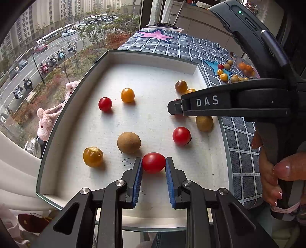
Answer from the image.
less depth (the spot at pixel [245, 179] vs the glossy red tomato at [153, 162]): The glossy red tomato at [153, 162]
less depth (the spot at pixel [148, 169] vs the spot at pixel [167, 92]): The spot at pixel [148, 169]
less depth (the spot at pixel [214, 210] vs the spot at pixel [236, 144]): The spot at pixel [214, 210]
